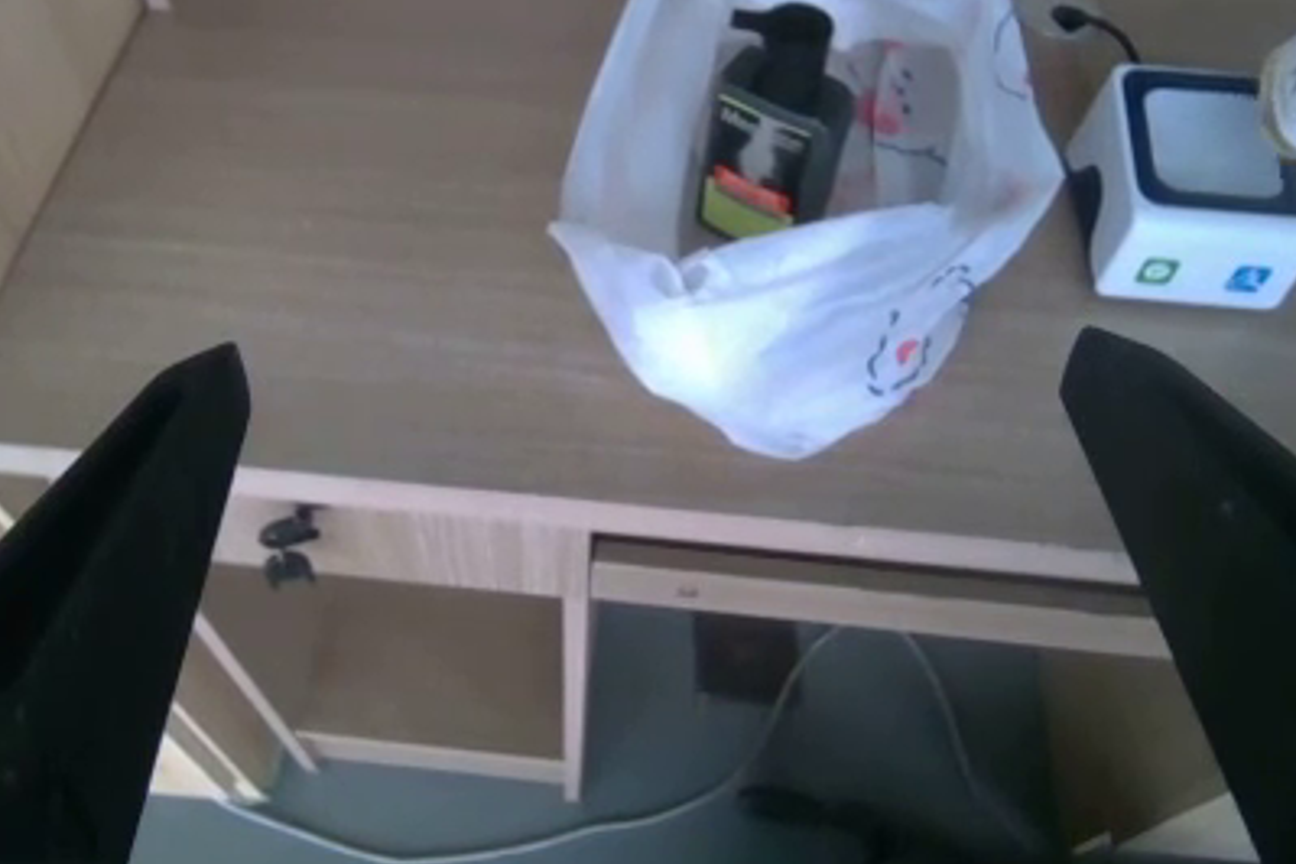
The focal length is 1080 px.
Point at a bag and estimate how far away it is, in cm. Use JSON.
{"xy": [787, 329], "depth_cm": 44.0}
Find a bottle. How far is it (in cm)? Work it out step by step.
Location: (787, 105)
Opposite edges: (711, 107), (844, 138)
Span in the image = √((844 - 711)² + (138 - 107)²) = 137 px
Physical span ≈ 6.4 cm
Depth = focal length · physical span / span in the image = 1080 · 6.4 / 137 = 50.5 cm
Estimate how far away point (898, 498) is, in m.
0.496
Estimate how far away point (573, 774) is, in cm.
99.5
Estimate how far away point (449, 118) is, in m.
0.632
